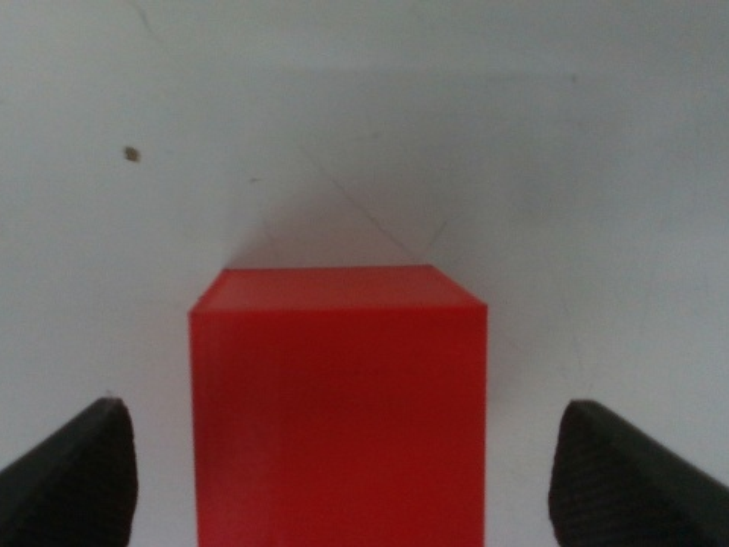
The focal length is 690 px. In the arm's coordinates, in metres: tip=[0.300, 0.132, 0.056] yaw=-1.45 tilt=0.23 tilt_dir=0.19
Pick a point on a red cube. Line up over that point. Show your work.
Red cube: at (336, 401)
Spot straight below the gripper: (343, 453)
Offset right in the image ~ -0.002 m
Offset up in the image ~ 0.009 m
Image right, in the arm's axes = (cos(yaw), sin(yaw)) = (cos(-1.45), sin(-1.45)) = (0.121, -0.993)
Image up, in the arm's axes = (-sin(yaw), cos(yaw)) = (0.993, 0.121)
Move = offset right * image right + offset up * image up = -0.002 * (0.121, -0.993) + 0.009 * (0.993, 0.121) = (0.009, 0.003) m
Target = tip + move = (0.300, 0.132) + (0.009, 0.003) = (0.309, 0.135) m
Length of the move = sqrt(0.009**2 + 0.003**2) = 0.009 m
Lined up already (within 0.02 m)? 0.009 < 0.02, so yes
